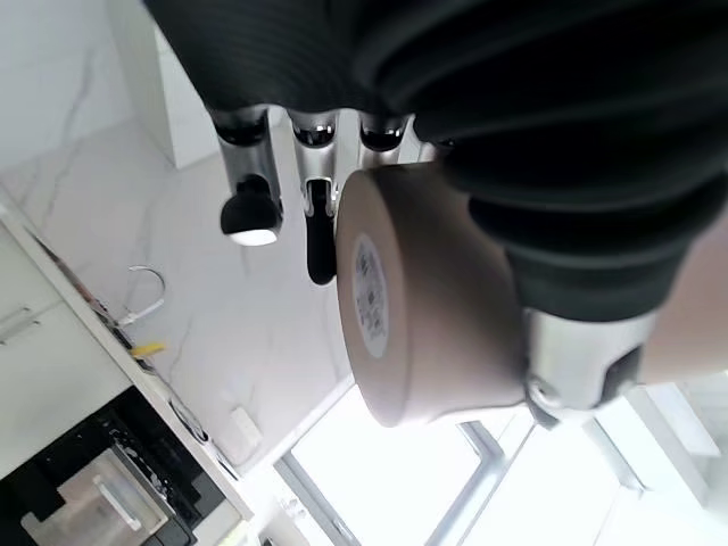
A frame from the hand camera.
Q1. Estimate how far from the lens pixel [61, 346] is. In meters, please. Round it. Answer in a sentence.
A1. Pixel [61, 346] has a depth from the camera of 1.30 meters.

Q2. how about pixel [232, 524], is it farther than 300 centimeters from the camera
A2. no

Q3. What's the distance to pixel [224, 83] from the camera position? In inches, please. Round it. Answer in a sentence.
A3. The distance from the camera to pixel [224, 83] is 3 inches.

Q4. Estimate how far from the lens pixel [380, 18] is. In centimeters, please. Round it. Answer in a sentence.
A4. The distance from the camera to pixel [380, 18] is 6 centimeters.

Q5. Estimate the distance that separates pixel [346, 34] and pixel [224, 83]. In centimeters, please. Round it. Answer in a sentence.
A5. Measured in 3D, the distance from pixel [346, 34] to pixel [224, 83] is 4 centimeters.

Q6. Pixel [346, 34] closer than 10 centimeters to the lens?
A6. yes

